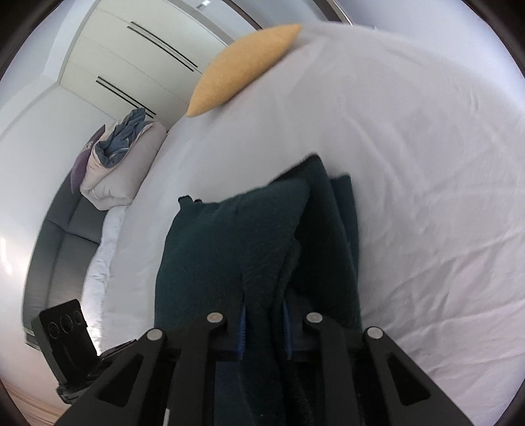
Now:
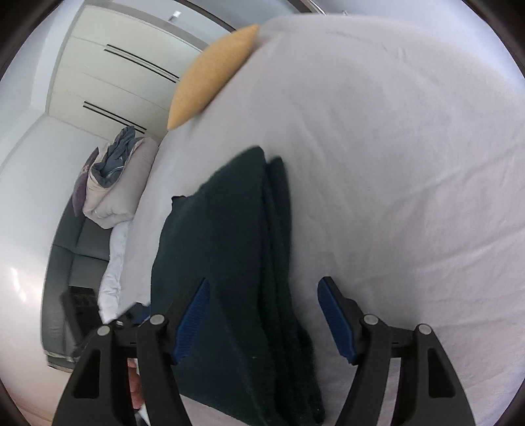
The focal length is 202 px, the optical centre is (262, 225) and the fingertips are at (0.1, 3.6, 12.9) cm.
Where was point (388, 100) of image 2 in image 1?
[468, 145]
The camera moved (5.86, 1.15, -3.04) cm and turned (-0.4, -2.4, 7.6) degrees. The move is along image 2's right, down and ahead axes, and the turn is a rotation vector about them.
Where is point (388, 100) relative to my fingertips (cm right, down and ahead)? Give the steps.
Match in image 1: (468, 145)
Lens distortion: too large to triangulate
Depth by eye ≈ 11.1 cm
Right of the camera ≈ 9.8 cm
Down from the camera ≈ -9.8 cm
From the fingertips = (right, down, depth) - fingertips = (9.8, -9.8, 11.1) - (0.1, 3.6, 12.9) = (9.7, -13.4, -1.8) cm
Would closing now pinch that exact spot? no
